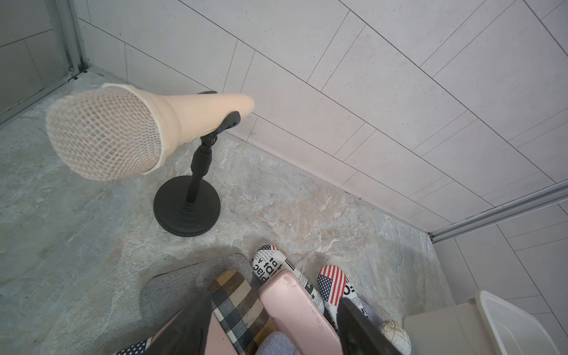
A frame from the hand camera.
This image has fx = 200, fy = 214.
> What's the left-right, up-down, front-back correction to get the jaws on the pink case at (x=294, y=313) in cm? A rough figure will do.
right by 3, then down by 22, then forward by 13
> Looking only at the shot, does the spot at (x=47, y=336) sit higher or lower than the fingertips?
lower
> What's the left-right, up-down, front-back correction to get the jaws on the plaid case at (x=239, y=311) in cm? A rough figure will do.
left by 5, then down by 18, then forward by 11
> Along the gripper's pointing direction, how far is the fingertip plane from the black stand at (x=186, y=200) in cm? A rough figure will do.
24
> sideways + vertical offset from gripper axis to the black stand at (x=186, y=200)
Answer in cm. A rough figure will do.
left by 16, then down by 9
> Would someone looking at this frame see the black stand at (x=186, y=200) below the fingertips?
no
